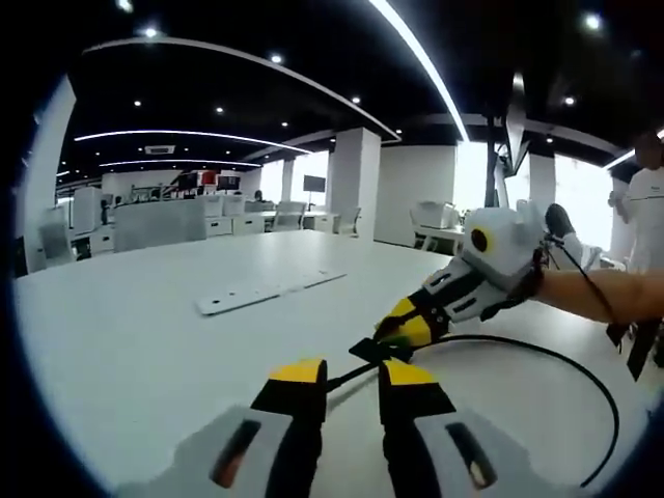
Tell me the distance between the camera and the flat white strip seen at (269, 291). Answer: 0.34 m from the camera.
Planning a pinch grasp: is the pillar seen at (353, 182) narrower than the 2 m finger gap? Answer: yes
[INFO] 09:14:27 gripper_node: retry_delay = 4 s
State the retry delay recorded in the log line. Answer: The retry delay recorded is 4 s.
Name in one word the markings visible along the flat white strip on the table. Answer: Dots
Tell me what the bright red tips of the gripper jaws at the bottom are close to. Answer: The jaw tips are yellow and black rather than bright red, and they are close to a black cable.
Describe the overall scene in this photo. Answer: A wide-angle view shows a bright table in an open office with a dark ceiling, lit by line lights and spotlights. In front, grey, black and yellow gripper jaws are near a black cable, and another similar gripper worn or held at the end of a person's arm reaches in from the right. Desks, chairs and a pillar fill the background, and a person in a white top stands at the right edge.
